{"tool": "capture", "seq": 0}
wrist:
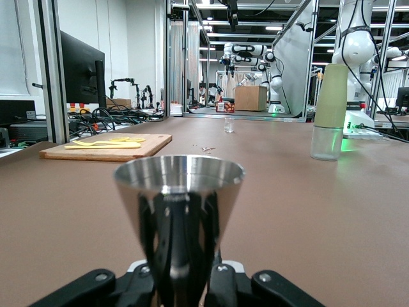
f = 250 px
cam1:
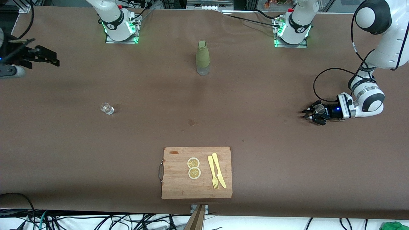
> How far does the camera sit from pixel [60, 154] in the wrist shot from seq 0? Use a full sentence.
The estimated depth of pixel [60, 154] in the wrist shot from seq 0 from the camera is 21.6 in.
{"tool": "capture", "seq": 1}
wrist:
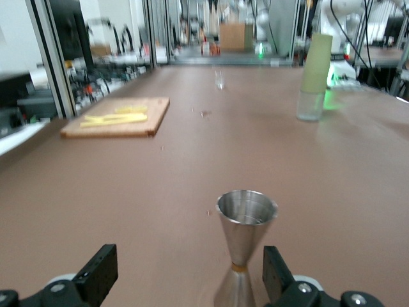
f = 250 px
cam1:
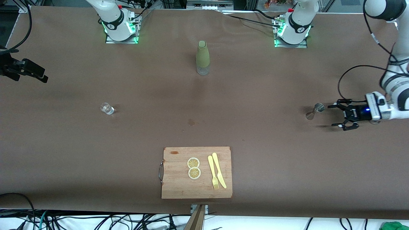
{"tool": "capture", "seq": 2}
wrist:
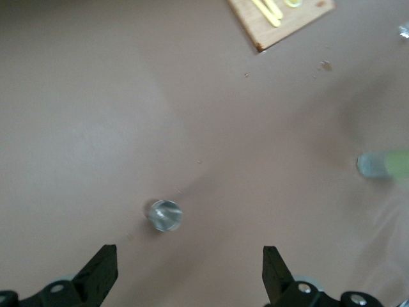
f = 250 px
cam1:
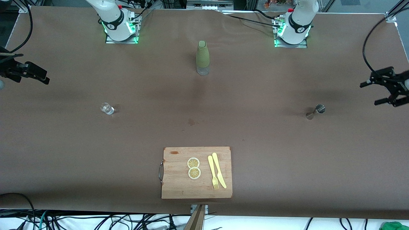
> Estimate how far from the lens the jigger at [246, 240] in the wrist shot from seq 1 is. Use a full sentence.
The jigger at [246, 240] in the wrist shot from seq 1 is at a depth of 8.9 in.
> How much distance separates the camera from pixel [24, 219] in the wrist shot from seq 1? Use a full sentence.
The camera sees pixel [24, 219] in the wrist shot from seq 1 at a depth of 14.0 in.
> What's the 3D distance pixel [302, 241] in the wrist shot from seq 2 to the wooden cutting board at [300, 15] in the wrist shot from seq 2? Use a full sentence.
The estimated distance from the wooden cutting board at [300, 15] in the wrist shot from seq 2 to pixel [302, 241] in the wrist shot from seq 2 is 23.9 in.
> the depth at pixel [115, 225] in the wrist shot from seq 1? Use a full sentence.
Relative to the camera, pixel [115, 225] in the wrist shot from seq 1 sits at a depth of 13.6 in.
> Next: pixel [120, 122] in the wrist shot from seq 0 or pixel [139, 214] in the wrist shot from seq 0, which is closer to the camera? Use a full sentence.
In the comparison between pixel [120, 122] in the wrist shot from seq 0 and pixel [139, 214] in the wrist shot from seq 0, the closer to the camera is pixel [139, 214] in the wrist shot from seq 0.
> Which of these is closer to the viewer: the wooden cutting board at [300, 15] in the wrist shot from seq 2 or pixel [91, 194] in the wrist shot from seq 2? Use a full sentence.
Of the wooden cutting board at [300, 15] in the wrist shot from seq 2 and pixel [91, 194] in the wrist shot from seq 2, the shallower in depth is pixel [91, 194] in the wrist shot from seq 2.
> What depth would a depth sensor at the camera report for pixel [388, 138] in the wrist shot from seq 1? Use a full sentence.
The distance between the lens and pixel [388, 138] in the wrist shot from seq 1 is 24.2 in.
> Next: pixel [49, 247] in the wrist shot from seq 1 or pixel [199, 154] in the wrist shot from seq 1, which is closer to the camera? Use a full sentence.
Depth-wise, of pixel [49, 247] in the wrist shot from seq 1 and pixel [199, 154] in the wrist shot from seq 1, the nearer is pixel [49, 247] in the wrist shot from seq 1.
